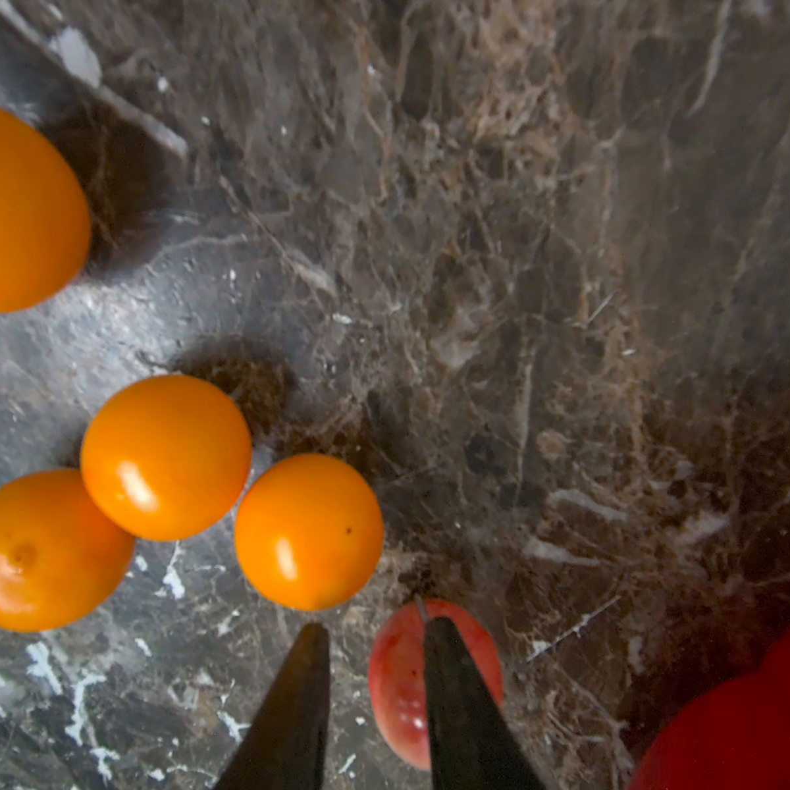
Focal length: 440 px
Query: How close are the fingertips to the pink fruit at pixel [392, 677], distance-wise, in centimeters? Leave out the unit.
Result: 1.9
